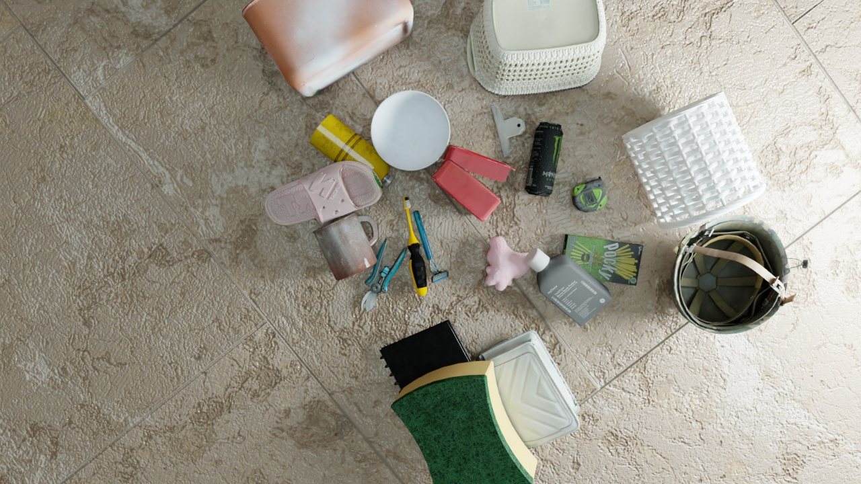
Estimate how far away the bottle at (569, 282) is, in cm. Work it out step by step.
Edges: (530, 252), (600, 311)
Real size: about 17.5 cm
Size in pixels = sqrt((600 - 530)^2 + (311 - 252)^2) = 92 px
Focal length: about 620 px
Distance from the camera = focal length * real size / size in pixels = 620 * 17.5 / 92 = 117.9 cm
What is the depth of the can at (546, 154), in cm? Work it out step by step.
Edges: (550, 122), (537, 195)
Real size: about 14.1 cm
Size in pixels = sqrt((550 - 537)^2 + (195 - 122)^2) = 74 px
Distance from the camera = focal length * real size / size in pixels = 620 * 14.1 / 74 = 118.1 cm
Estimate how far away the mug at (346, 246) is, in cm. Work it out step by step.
Edges: (323, 255), (378, 231)
Real size: about 11.4 cm
Size in pixels = sqrt((378 - 323)^2 + (255 - 231)^2) = 60 px
Distance from the camera = focal length * real size / size in pixels = 620 * 11.4 / 60 = 117.8 cm
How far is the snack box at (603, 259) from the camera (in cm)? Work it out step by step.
Edges: (563, 253), (639, 264)
Real size: about 15.2 cm
Size in pixels = sqrt((639 - 563)^2 + (264 - 253)^2) = 77 px
Distance from the camera = focal length * real size / size in pixels = 620 * 15.2 / 77 = 122.4 cm
